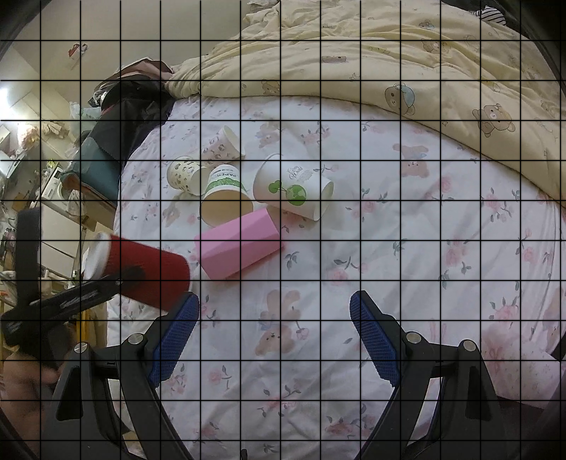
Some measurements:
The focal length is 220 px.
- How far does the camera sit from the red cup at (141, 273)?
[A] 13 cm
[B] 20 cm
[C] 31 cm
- [B] 20 cm
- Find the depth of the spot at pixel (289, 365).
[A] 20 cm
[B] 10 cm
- [A] 20 cm
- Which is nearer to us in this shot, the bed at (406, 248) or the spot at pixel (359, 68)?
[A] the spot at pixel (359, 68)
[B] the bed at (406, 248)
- [B] the bed at (406, 248)
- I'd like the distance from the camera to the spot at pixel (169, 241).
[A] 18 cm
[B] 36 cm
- [B] 36 cm
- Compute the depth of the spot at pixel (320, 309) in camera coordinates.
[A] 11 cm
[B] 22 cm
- [B] 22 cm
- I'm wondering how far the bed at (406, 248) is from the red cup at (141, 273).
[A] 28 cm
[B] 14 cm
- [A] 28 cm
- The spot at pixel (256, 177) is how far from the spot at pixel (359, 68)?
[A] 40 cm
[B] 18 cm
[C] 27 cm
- [C] 27 cm
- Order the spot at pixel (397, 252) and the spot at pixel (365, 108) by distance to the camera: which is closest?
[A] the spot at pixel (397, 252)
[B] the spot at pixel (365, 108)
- [A] the spot at pixel (397, 252)
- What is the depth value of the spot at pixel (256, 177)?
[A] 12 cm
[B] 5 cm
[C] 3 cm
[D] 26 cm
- [D] 26 cm
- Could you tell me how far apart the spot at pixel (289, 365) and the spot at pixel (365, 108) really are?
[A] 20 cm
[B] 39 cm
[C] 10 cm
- [B] 39 cm
